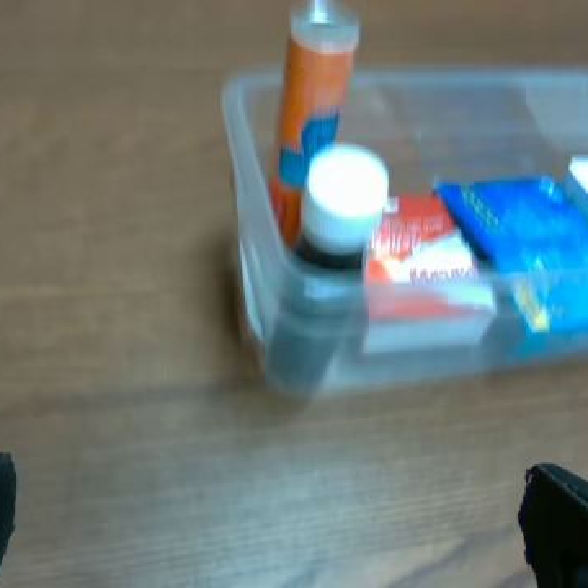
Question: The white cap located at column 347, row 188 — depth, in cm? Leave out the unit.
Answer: 18.5

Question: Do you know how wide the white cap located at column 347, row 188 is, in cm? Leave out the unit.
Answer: 2.9

